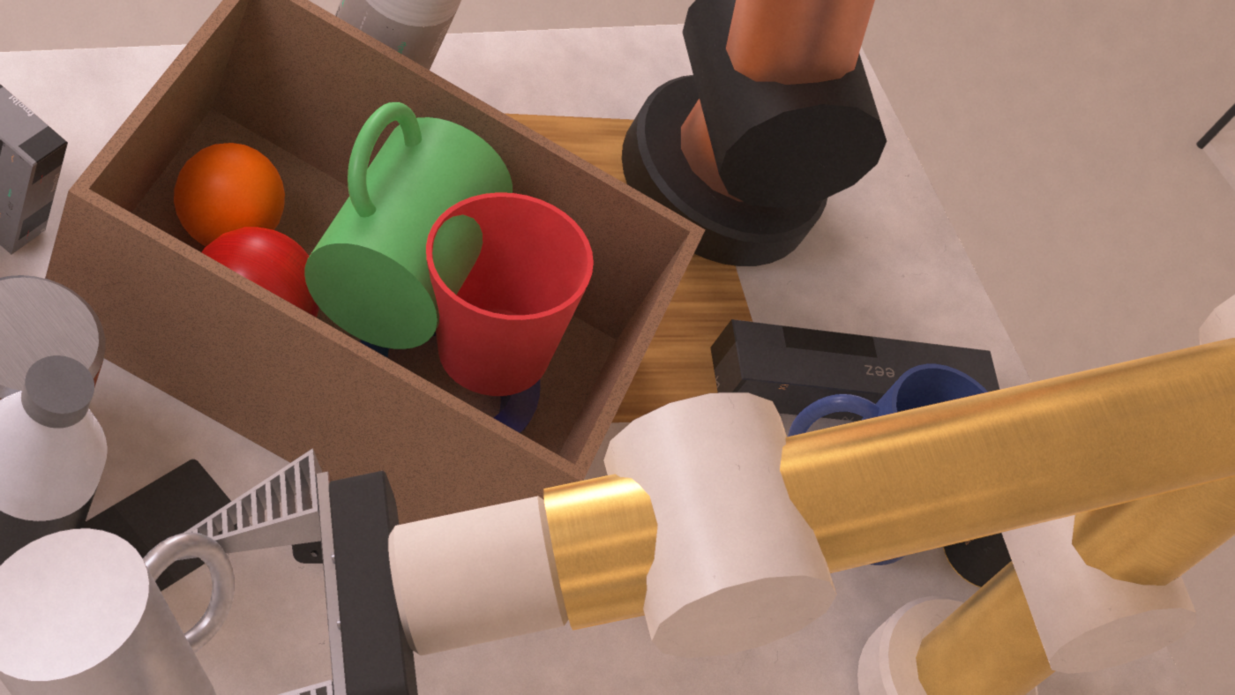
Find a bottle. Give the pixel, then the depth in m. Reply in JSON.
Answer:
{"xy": [48, 453], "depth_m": 0.912}

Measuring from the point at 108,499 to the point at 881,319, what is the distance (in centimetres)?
53.7

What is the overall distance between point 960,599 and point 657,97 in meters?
0.38

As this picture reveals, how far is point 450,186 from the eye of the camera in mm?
1113

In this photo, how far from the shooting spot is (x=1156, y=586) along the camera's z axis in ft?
3.38

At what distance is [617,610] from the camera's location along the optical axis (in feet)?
2.80

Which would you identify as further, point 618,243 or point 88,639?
point 618,243

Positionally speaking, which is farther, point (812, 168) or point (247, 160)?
point (812, 168)

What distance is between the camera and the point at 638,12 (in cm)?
257.4

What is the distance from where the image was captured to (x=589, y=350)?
1249 mm

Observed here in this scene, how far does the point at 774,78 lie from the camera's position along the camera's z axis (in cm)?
122.4

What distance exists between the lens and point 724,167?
1.25 m

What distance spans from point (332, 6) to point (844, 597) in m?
1.37

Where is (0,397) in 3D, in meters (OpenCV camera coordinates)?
(-0.294, 0.024, 0.969)

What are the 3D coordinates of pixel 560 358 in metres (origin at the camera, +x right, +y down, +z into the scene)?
(-0.035, 0.007, 1.237)

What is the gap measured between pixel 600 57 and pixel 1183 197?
1589 millimetres

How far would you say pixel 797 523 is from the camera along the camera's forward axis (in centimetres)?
84.3

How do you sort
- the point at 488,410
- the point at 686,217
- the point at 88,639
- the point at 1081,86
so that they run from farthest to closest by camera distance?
the point at 1081,86, the point at 686,217, the point at 488,410, the point at 88,639
